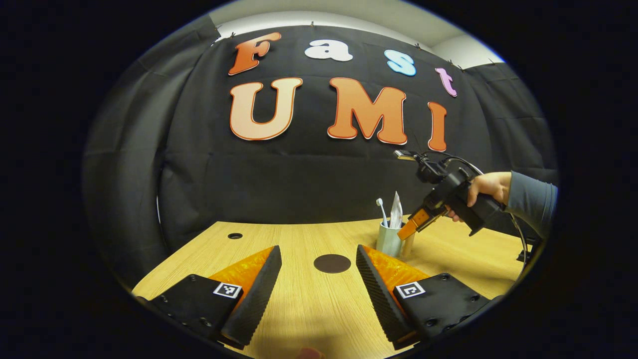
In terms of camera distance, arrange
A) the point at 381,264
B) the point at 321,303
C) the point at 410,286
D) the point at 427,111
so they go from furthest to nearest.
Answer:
the point at 427,111
the point at 321,303
the point at 381,264
the point at 410,286

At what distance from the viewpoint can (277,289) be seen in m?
0.269

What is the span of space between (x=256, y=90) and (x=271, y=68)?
0.511ft

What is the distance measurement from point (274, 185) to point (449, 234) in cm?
79.0

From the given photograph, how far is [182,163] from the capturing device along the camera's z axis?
1.524 feet

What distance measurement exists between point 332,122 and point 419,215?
512mm

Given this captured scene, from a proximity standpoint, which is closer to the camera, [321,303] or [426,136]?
[321,303]

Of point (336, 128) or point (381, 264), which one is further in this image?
point (336, 128)

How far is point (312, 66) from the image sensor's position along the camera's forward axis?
0.542 meters

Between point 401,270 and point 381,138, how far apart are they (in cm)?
67.2

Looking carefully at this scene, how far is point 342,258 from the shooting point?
416 millimetres

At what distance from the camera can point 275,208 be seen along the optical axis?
66.4cm

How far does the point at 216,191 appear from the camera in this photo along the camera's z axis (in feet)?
2.004

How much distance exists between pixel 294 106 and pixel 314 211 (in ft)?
1.687

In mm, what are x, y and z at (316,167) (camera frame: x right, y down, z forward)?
(-10, -78, 647)

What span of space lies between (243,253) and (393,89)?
1014mm

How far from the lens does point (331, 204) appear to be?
68.8cm

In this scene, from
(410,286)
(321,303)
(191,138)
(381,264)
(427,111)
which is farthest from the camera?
(427,111)

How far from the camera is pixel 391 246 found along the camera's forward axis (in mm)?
389

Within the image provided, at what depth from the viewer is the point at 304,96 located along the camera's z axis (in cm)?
57.5

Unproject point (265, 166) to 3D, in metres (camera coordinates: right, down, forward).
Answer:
(-0.217, -0.085, 0.621)

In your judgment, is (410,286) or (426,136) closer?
(410,286)

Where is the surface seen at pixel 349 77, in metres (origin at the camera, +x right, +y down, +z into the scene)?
(0.144, -0.566, 0.570)
